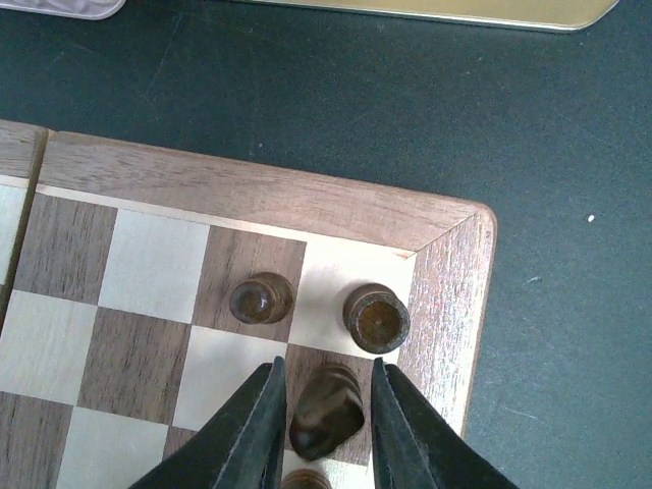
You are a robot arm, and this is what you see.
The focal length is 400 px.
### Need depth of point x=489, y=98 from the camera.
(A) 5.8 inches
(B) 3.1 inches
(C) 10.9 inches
A

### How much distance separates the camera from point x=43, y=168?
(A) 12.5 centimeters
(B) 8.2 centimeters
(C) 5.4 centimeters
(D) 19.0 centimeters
A

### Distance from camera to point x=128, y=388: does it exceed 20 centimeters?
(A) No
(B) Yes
A

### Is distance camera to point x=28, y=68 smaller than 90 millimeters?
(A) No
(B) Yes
A

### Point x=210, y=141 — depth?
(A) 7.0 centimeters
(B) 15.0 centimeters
B

